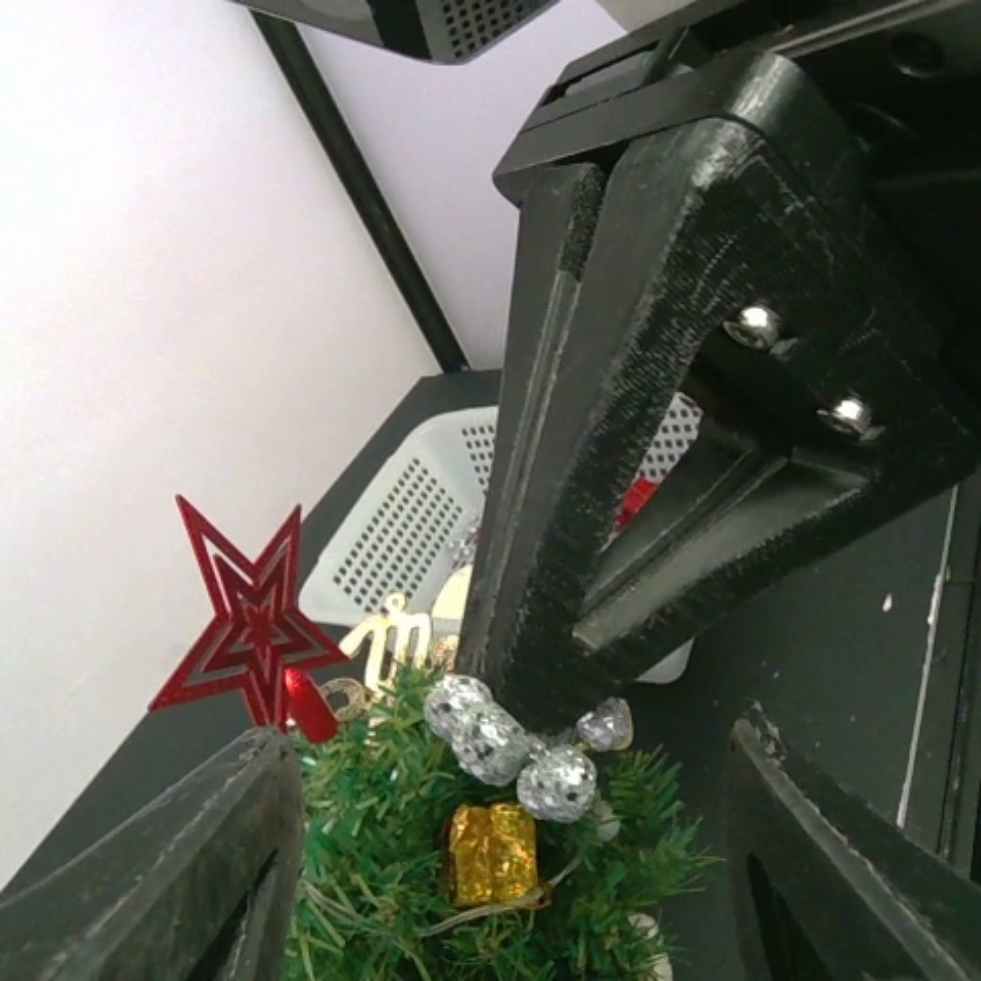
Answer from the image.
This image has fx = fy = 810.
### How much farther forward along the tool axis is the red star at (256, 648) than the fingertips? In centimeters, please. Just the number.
12.4

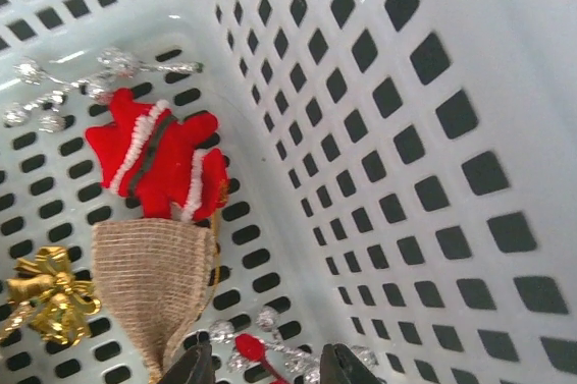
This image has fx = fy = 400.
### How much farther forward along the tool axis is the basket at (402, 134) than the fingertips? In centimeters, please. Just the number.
0.8

